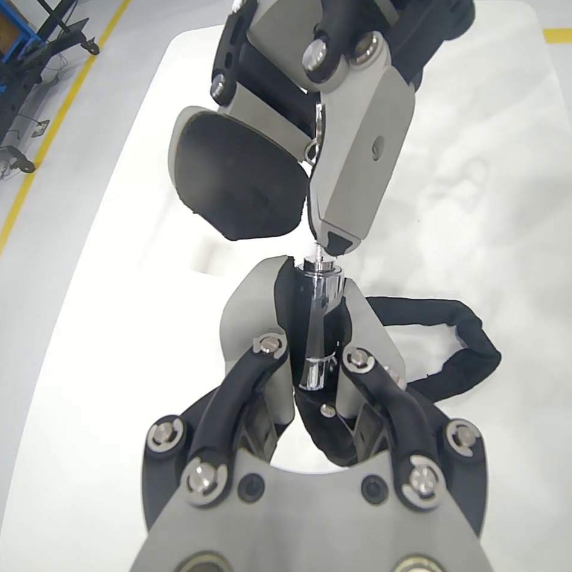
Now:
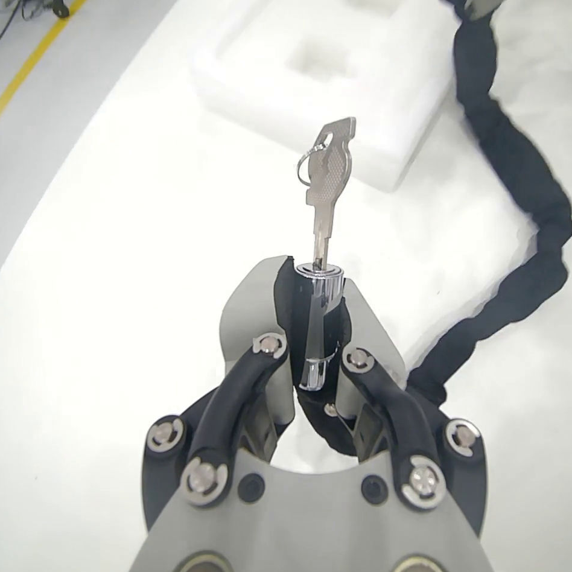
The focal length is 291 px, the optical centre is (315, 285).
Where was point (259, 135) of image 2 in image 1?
[186, 302]
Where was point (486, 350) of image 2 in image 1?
hidden
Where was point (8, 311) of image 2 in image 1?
[28, 499]
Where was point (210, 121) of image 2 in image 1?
[147, 299]
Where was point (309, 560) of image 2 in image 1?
on the gripper
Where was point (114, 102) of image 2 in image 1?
[72, 300]
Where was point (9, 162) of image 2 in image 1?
[11, 313]
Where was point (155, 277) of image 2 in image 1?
[130, 448]
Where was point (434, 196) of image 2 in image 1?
hidden
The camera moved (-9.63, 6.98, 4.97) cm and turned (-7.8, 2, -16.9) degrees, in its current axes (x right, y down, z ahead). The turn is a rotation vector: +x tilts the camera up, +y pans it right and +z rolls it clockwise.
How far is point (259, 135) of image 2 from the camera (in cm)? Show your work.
Same point in image 1: (186, 302)
Lens distortion: small
With the camera's turn undone = (186, 302) rotated by (7.8, -2, 16.9) degrees = (179, 222)
Shift in y = 222 - 135 = 87 px
Pixels from centre = 222 - 285 = -63 px
Depth = (focal length * move down - pixels from centre * move ahead) / shift = (291 * 6.98 - (-63) * 4.97) / 87 = (2031.18 - (-313.11)) / 87 = 2344.29 / 87 = 26.9 cm
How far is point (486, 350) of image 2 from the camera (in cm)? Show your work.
Same point in image 1: hidden, so can't triangulate
Depth by eye ~ 21.2 cm
